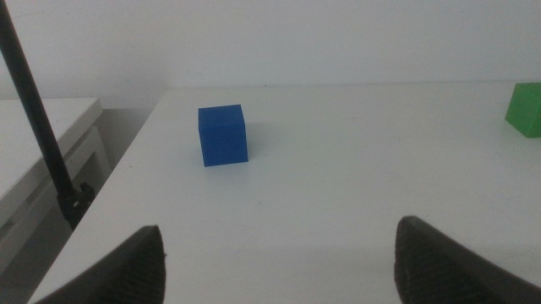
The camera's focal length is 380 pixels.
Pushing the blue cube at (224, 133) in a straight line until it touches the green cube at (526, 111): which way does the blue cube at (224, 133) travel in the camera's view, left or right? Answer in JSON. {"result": "right"}
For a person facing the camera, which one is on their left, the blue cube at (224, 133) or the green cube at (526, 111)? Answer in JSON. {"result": "the green cube"}
